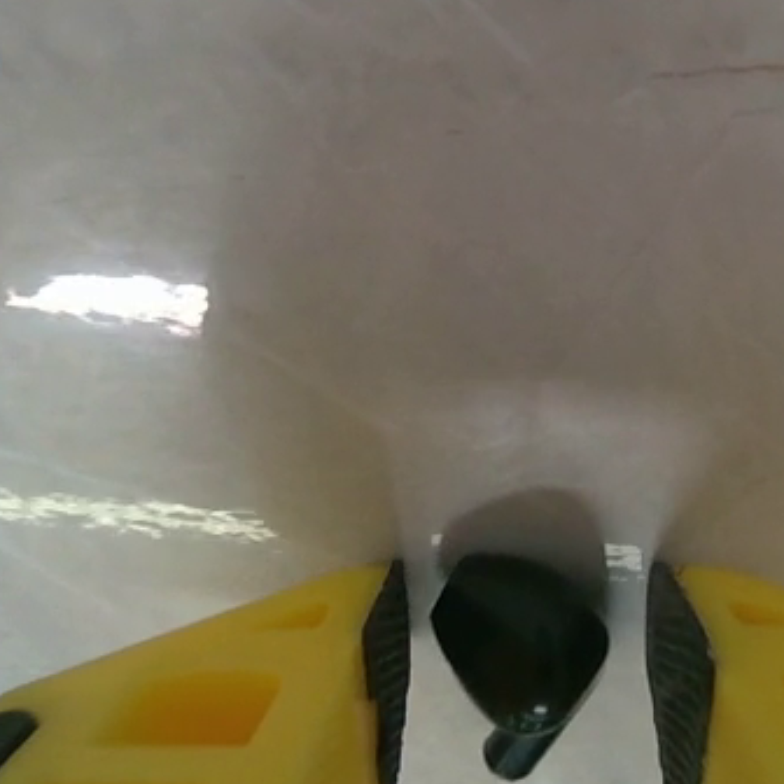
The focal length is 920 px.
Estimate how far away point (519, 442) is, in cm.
8.2
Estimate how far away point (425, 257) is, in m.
0.07
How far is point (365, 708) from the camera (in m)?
0.07
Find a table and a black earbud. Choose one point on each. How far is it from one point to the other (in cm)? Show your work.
Table: at (481, 54), depth: about 6.4 cm
Black earbud: at (519, 635), depth: about 8.1 cm
Gap in the image plane: about 4.7 cm
Depth gap = 8.1 - 6.4 = 1.7 cm
Total distance = sqrt(gap in the image plane^2 + depth gap^2) = sqrt(4.7^2 + 1.7^2) = 5.0 cm
